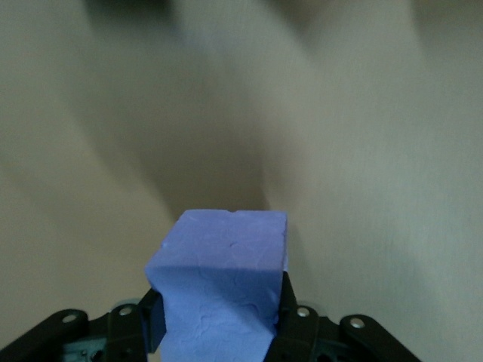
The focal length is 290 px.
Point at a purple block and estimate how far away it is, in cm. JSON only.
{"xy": [219, 264], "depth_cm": 12.1}
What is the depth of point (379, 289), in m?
0.208
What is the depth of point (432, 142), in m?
0.173
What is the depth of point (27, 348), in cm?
9.1
